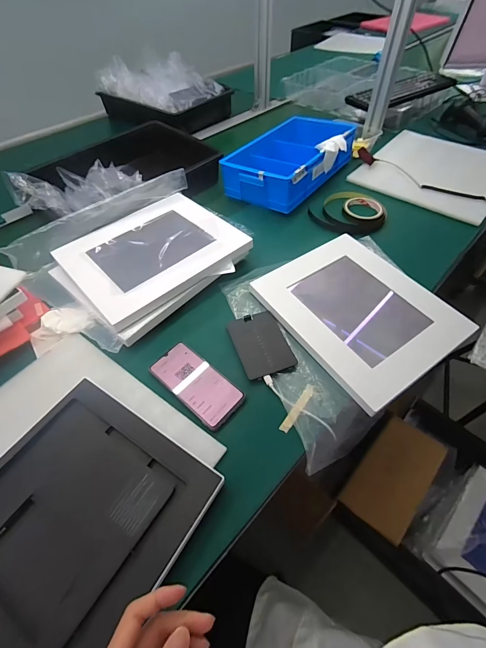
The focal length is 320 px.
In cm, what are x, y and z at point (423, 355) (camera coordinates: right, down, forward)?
(27.1, 4.8, 47.8)

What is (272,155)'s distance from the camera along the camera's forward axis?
0.823 meters

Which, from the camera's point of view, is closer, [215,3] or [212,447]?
[212,447]

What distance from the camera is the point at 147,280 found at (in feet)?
1.824

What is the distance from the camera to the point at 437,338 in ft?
1.633

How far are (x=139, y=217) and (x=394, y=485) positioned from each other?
2.779ft

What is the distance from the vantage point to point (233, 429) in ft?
1.461

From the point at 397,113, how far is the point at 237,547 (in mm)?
1322

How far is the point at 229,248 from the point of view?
23.13 inches

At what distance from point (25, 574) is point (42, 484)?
8.7 centimetres

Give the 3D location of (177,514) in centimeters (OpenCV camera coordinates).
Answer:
(-7.6, 21.9, 36.5)

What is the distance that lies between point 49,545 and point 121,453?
0.363ft

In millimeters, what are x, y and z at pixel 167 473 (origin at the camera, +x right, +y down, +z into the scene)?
(-93, 183, 389)

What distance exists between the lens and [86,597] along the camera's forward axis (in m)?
0.317

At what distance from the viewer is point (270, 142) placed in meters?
0.857

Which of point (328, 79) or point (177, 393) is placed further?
point (328, 79)

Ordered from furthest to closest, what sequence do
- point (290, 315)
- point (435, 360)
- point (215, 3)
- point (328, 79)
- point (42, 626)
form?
point (328, 79) > point (215, 3) > point (290, 315) > point (435, 360) > point (42, 626)

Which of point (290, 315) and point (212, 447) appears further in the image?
point (290, 315)

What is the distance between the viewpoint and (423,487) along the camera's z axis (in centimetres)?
74.6

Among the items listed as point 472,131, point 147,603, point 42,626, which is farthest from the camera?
point 472,131

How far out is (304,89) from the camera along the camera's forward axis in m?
1.158

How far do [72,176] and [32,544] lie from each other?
63.8 cm

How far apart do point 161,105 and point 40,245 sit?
0.637 meters
